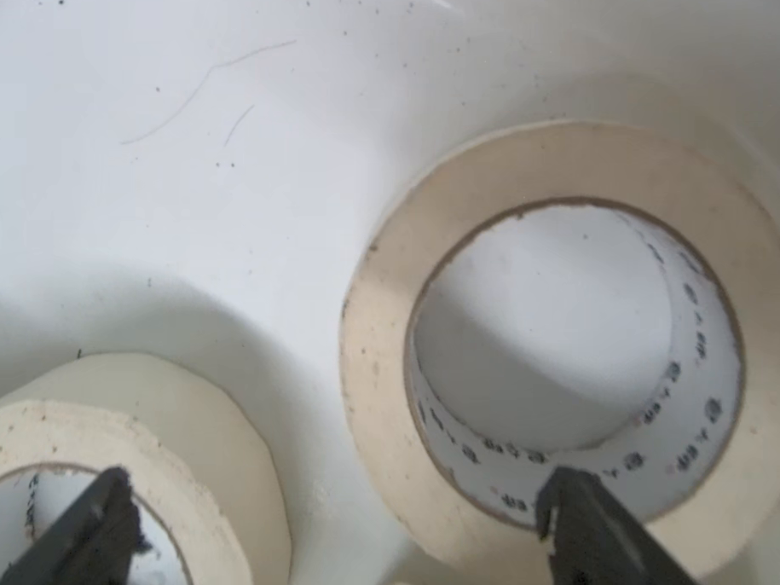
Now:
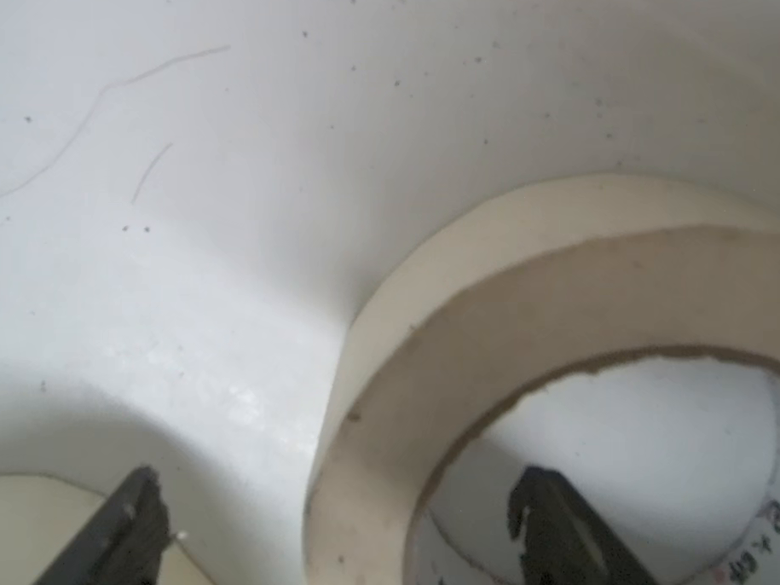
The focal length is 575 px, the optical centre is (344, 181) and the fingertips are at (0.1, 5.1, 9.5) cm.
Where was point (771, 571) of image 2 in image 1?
[667, 406]
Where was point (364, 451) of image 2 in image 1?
[379, 272]
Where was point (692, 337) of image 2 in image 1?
[580, 191]
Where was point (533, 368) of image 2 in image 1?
[485, 213]
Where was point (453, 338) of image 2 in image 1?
[435, 194]
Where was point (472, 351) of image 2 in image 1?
[447, 204]
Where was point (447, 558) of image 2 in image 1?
[439, 404]
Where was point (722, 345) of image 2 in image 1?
[598, 197]
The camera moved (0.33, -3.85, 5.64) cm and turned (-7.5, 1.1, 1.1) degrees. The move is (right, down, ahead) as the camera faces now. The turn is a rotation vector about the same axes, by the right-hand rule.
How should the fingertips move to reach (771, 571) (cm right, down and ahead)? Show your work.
Same point in image 1: (667, 406)
Lens distortion: small
Corrected for the turn = (667, 406) rotated by (7.5, -1.1, -1.1) degrees = (643, 315)
Shift in y = 315 - 571 = -256 px
Pixels from centre = 315 - 181 = 134 px
Depth = (focal length * move down - pixels from centre * move ahead) / shift = (575 * (-3.85) - 134 * 5.64) / (-256) = (-2213.75 - 755.76) / (-256) = -2969.51 / (-256) = 11.6 cm
Right of the camera: about 8.6 cm
Down from the camera: about 7.4 cm
Offset = (right, down, depth) - fingertips = (8.6, 7.4, 11.6) - (0.1, 5.1, 9.5) = (8.5, 2.3, 2.1) cm
If I closed now, would that point be between the fingertips? no
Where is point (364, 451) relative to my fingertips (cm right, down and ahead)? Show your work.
Same point in image 1: (379, 272)
Lens distortion: small
Corrected for the turn = (379, 272) rotated by (7.5, -1.1, -1.1) degrees = (369, 195)
Shift in y = 195 - 451 = -256 px
Pixels from centre = 195 - 181 = 14 px
Depth = (focal length * move down - pixels from centre * move ahead) / shift = (575 * (-3.85) - 14 * 5.64) / (-256) = (-2213.75 - 78.96) / (-256) = -2292.71 / (-256) = 9.0 cm
Right of the camera: about 0.3 cm
Down from the camera: about 3.9 cm
Offset = (right, down, depth) - fingertips = (0.3, 3.9, 9.0) - (0.1, 5.1, 9.5) = (0.2, -1.2, -0.5) cm
If I closed now, would that point be between the fingertips? maybe
